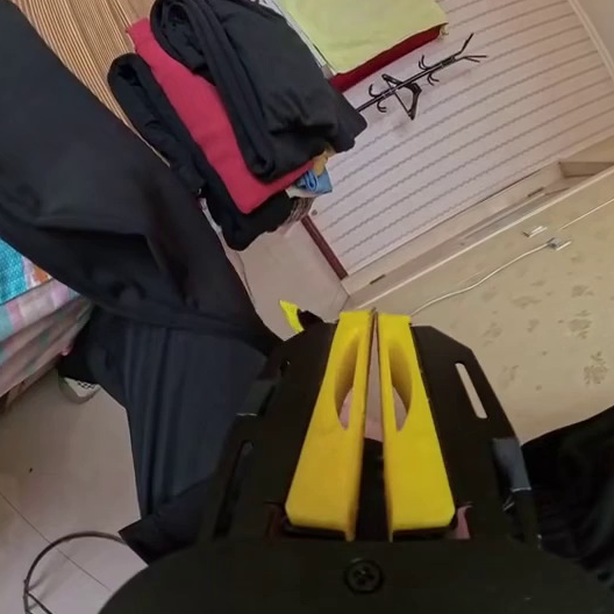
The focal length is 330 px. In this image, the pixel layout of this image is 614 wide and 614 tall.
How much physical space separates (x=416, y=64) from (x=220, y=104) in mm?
2274

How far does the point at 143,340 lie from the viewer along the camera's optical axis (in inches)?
18.37

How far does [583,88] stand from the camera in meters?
1.695

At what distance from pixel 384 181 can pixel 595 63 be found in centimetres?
218.9

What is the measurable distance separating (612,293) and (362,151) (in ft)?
6.762

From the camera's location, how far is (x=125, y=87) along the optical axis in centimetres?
43.8

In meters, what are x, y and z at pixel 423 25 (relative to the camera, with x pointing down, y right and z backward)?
(-1.912, 0.657, -1.652)

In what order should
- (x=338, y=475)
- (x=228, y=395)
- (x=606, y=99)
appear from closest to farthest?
(x=338, y=475) < (x=228, y=395) < (x=606, y=99)

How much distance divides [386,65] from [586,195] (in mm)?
1667

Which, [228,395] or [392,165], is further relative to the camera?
[392,165]

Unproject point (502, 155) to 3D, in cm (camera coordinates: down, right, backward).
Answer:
(-121.0, 145.1, -209.9)

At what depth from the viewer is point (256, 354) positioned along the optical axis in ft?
1.523

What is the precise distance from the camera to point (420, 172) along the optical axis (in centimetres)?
232.0

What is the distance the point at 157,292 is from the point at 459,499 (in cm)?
43.4

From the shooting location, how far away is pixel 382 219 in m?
2.542

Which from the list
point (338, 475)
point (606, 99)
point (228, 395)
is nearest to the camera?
point (338, 475)

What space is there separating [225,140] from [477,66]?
2491mm

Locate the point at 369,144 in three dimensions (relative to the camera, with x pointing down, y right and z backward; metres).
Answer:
(-1.235, 0.425, -2.320)

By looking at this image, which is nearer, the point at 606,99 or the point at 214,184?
the point at 214,184

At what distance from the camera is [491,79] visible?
1902mm

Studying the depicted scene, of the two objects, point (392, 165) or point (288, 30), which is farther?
point (392, 165)

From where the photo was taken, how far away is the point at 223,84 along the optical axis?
45.2 centimetres

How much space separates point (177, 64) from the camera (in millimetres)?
432
